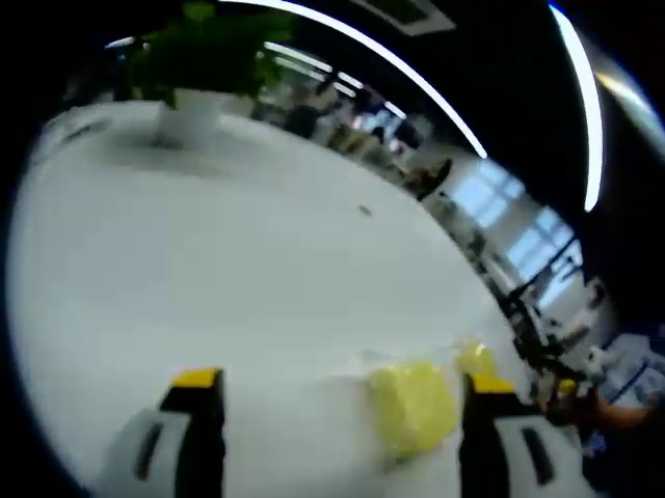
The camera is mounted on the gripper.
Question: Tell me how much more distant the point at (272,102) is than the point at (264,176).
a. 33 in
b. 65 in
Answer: b

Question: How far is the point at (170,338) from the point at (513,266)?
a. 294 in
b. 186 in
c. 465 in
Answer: b

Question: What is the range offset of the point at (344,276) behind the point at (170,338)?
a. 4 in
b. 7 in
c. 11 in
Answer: b

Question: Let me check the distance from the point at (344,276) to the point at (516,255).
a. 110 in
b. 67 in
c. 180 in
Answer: c

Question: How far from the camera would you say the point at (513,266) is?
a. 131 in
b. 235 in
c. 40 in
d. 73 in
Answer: a

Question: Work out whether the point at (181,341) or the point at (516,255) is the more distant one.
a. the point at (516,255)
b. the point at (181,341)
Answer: a

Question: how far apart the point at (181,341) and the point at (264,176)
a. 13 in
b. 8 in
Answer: a

